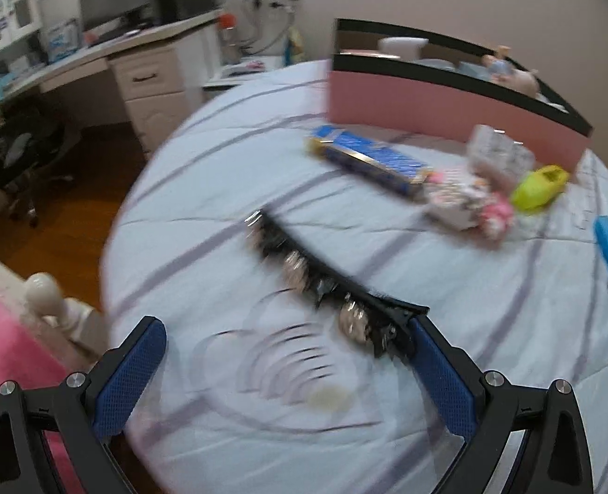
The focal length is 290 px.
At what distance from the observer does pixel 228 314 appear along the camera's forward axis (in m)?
0.112

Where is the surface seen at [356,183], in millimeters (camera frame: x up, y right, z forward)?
(37, 31, 165)

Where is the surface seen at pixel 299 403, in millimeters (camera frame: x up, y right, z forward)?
(-55, -1, 91)

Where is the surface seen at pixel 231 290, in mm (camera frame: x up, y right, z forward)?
(-19, -31, 118)

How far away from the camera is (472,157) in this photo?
5.47 inches

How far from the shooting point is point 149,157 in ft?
3.714

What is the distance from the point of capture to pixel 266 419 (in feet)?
0.285

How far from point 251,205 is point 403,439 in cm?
13.2

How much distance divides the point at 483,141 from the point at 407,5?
131.4 centimetres

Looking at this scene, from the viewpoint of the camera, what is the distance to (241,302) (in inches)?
4.54

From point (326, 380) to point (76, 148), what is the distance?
2409mm

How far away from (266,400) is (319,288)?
48mm

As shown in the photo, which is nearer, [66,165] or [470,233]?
[470,233]

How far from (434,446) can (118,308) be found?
0.146 meters

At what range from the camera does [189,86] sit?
900mm

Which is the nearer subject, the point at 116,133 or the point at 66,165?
the point at 66,165

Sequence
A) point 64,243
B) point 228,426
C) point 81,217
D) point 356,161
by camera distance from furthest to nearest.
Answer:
point 81,217, point 64,243, point 356,161, point 228,426

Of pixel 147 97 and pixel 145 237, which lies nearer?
pixel 145 237

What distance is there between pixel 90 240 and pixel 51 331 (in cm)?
95.1

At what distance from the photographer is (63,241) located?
3.428 feet

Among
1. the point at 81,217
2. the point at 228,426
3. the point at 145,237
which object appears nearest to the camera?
the point at 228,426

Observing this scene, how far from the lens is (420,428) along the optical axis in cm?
8.3

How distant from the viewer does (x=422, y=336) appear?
9.2cm
